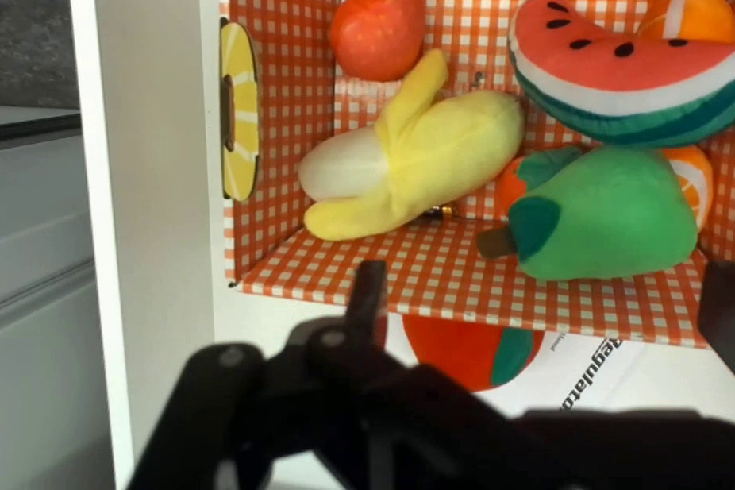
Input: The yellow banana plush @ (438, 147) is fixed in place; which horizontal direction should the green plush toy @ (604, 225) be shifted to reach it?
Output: Left.
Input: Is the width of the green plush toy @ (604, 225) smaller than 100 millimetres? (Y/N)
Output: Y.
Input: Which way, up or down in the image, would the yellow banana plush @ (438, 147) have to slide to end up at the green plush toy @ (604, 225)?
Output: Down.
